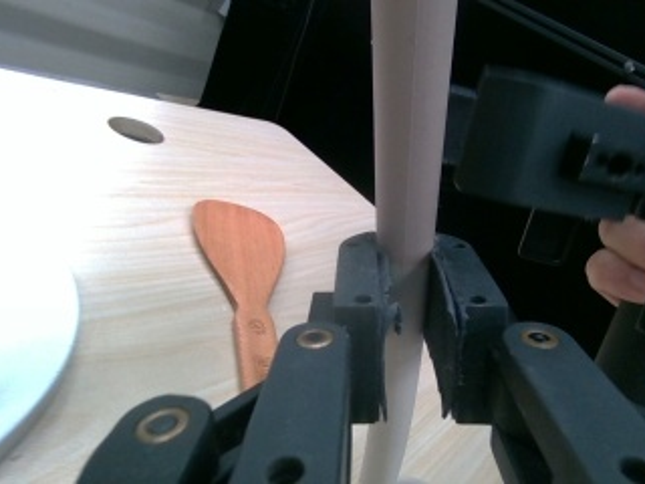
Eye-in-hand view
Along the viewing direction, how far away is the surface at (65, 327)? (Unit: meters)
~0.209 m
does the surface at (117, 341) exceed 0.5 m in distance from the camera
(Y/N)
N
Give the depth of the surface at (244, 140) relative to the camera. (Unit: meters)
~0.530 m
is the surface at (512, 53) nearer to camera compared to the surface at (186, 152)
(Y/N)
N
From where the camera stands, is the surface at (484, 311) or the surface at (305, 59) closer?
the surface at (484, 311)
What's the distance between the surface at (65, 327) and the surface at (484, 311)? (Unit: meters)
~0.200 m
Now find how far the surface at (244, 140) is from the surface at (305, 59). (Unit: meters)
~0.915 m
